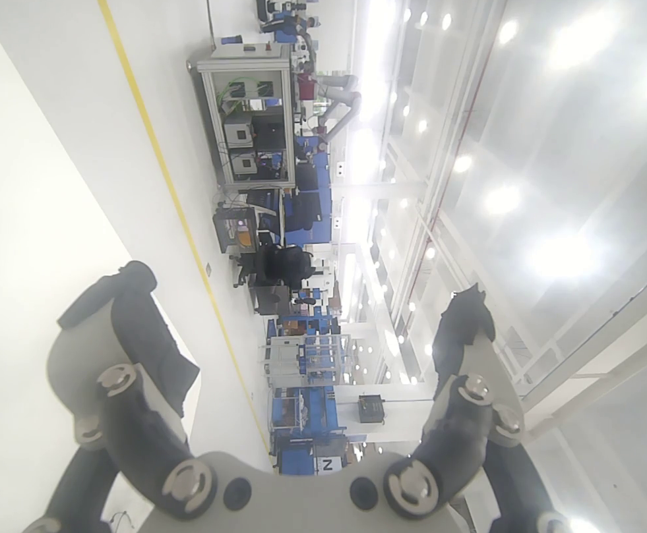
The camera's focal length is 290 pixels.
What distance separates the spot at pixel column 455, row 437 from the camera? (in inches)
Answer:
Along the camera's viewing axis, the spot at pixel column 455, row 437 is 2.7 inches out.
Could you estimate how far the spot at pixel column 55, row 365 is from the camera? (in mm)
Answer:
The depth of the spot at pixel column 55, row 365 is 74 millimetres.
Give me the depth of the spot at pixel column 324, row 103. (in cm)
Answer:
Along the camera's viewing axis, the spot at pixel column 324, row 103 is 380.5 centimetres out.
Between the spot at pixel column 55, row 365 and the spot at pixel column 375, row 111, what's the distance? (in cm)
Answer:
The 3D distance between the spot at pixel column 55, row 365 and the spot at pixel column 375, row 111 comes to 736.9 centimetres.
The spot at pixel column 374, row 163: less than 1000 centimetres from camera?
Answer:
yes
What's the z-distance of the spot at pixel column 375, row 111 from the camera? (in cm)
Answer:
The depth of the spot at pixel column 375, row 111 is 656.1 centimetres.
